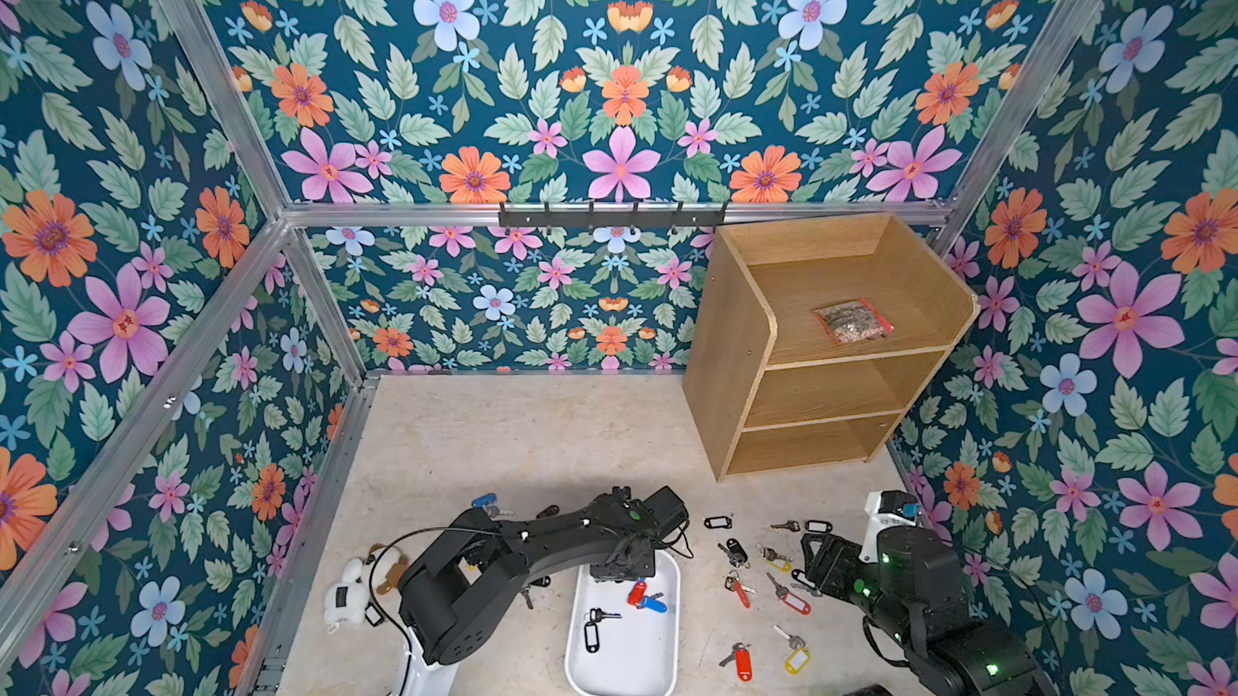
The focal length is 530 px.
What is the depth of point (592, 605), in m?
0.885
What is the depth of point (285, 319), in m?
0.997
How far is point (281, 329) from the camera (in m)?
0.992
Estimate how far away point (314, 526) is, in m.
1.017
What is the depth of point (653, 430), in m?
1.129
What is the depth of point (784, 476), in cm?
105.0
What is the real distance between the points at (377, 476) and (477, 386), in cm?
29.8
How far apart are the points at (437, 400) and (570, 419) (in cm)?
30.2
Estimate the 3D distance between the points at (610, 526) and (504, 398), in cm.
62.3
